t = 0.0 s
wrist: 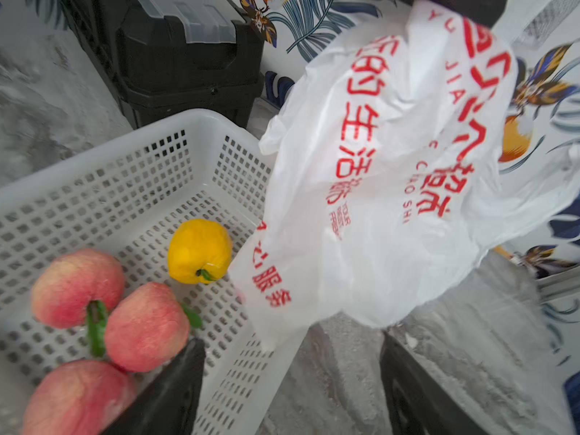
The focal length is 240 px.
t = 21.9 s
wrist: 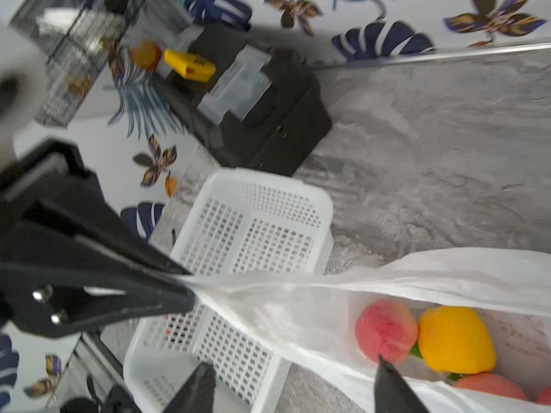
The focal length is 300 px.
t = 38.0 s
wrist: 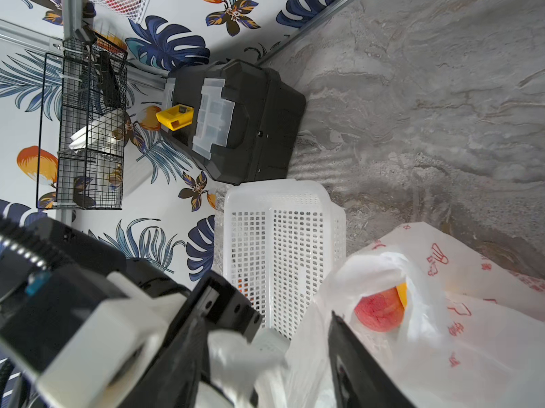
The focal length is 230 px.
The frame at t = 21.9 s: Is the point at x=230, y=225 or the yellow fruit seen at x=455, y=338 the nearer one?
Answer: the yellow fruit seen at x=455, y=338
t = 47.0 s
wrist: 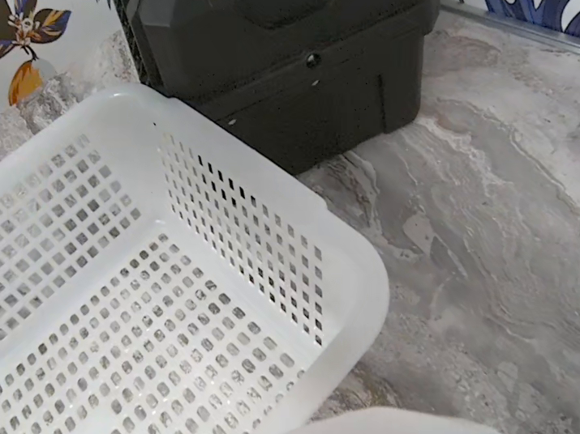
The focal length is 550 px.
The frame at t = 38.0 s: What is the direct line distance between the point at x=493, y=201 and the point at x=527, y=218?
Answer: approx. 1.2 inches
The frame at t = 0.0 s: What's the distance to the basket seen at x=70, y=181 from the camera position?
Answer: approx. 9.1 inches
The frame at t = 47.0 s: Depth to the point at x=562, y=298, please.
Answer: approx. 13.9 inches
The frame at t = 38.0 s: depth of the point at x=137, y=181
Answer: approx. 27.0 inches
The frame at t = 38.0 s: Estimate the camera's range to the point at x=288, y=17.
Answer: approx. 19.6 inches
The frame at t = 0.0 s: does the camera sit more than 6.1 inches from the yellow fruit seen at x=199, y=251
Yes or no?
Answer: yes
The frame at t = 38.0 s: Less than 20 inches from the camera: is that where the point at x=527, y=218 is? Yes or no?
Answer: yes
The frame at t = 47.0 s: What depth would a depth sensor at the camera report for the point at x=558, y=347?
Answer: approx. 13.2 inches
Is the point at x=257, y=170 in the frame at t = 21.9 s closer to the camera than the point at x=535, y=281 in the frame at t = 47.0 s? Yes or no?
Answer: no
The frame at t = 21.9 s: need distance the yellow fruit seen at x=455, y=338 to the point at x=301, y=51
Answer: approx. 25.2 inches
